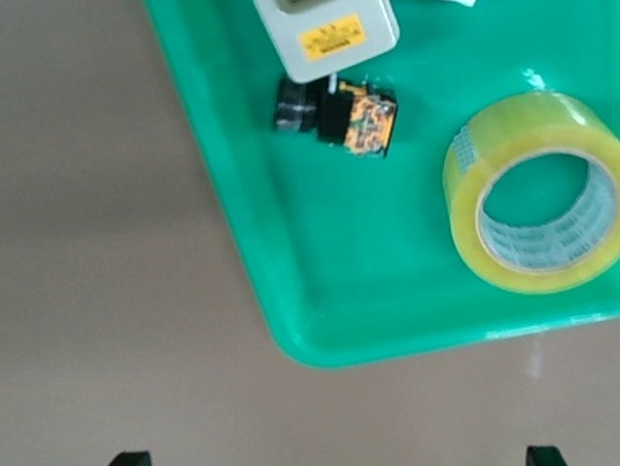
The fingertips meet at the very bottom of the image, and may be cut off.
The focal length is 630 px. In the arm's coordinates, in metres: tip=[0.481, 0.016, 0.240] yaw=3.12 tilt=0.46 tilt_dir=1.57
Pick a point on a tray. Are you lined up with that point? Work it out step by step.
Tray: at (362, 279)
Going straight down, the gripper lands at: (356, 133)
Error right in the image ≈ -0.001 m
Error up in the image ≈ -0.119 m
Image right, in the arm's axes = (cos(yaw), sin(yaw)) = (cos(3.12), sin(3.12)) = (-1.000, 0.022)
Image up, in the arm's axes = (-sin(yaw), cos(yaw)) = (-0.022, -1.000)
Move = error right × image right + error up × image up = -0.001 × (-1.000, 0.022) + (-0.119) × (-0.022, -1.000) = (0.004, 0.119) m
New position = tip + move = (0.481, 0.016) + (0.004, 0.119) = (0.485, 0.135) m
Distance to move = √(0.004² + 0.119²) = 0.119 m
Lined up (within 0.02 m)? 0.119 ≥ 0.02, so no
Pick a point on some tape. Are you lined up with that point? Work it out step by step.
Tape: at (560, 254)
Going straight down, the gripper lands at: (356, 133)
Error right in the image ≈ 0.122 m
Error up in the image ≈ -0.080 m
Image right, in the arm's axes = (cos(yaw), sin(yaw)) = (cos(3.12), sin(3.12)) = (-1.000, 0.022)
Image up, in the arm's axes = (-sin(yaw), cos(yaw)) = (-0.022, -1.000)
Move = error right × image right + error up × image up = 0.122 × (-1.000, 0.022) + (-0.080) × (-0.022, -1.000) = (-0.120, 0.083) m
New position = tip + move = (0.481, 0.016) + (-0.120, 0.083) = (0.361, 0.099) m
Distance to move = √((-0.120)² + 0.083²) = 0.146 m
Lined up (within 0.02 m)? 0.146 ≥ 0.02, so no
